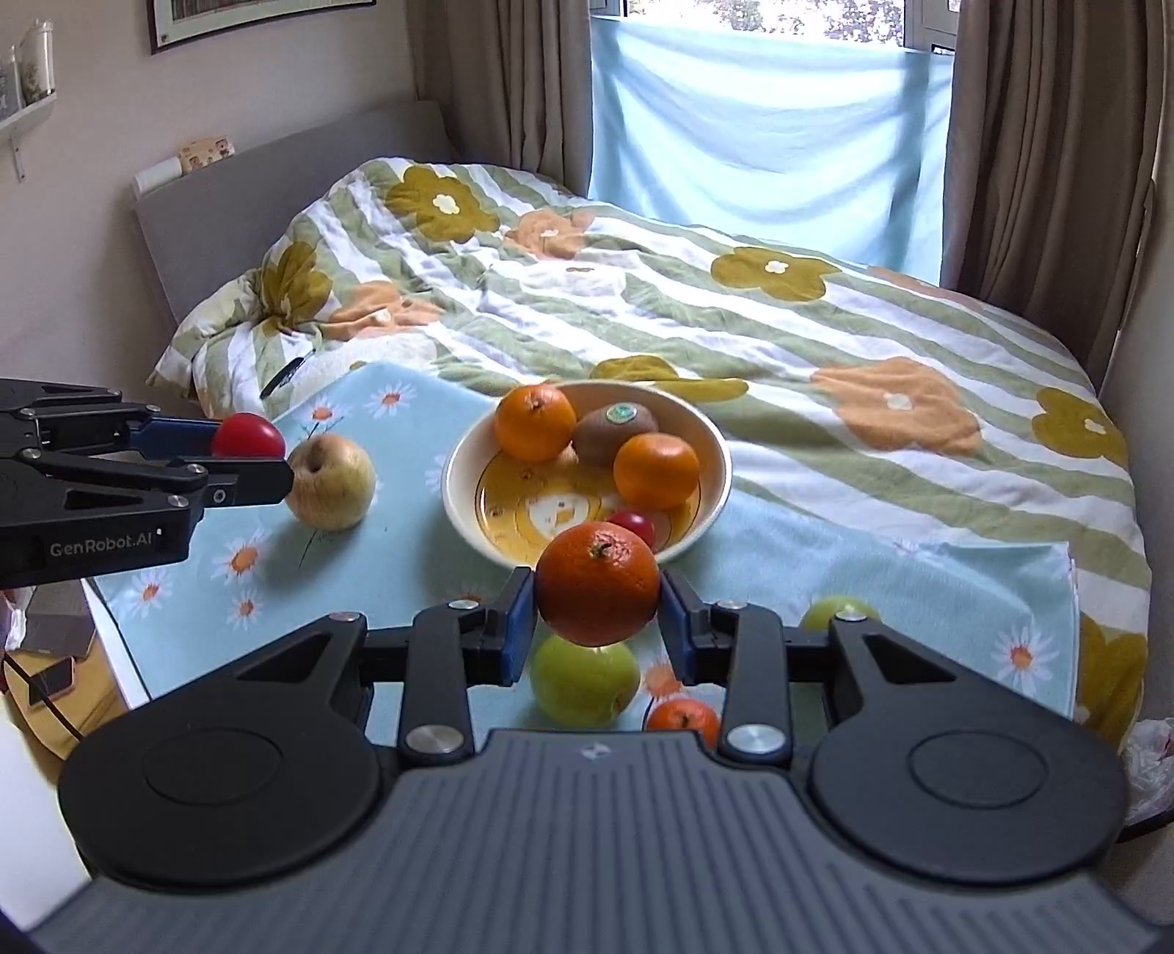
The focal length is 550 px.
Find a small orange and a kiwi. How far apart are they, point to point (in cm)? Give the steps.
Small orange: pixel (658, 468), depth ≈ 35.1 cm
Kiwi: pixel (605, 428), depth ≈ 39.7 cm
Difference in the image plane ≈ 4.3 cm
Depth difference = 39.7 − 35.1 = 4.6 cm
Distance = √(difference in the image plane² + depth difference²) = √(4.3² + 4.6²) = 6.3 cm
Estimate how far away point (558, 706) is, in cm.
25.0
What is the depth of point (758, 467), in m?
0.668
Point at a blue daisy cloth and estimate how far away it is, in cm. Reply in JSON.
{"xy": [258, 574], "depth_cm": 35.1}
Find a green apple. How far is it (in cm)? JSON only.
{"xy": [580, 687], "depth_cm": 24.5}
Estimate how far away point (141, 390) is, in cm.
103.2
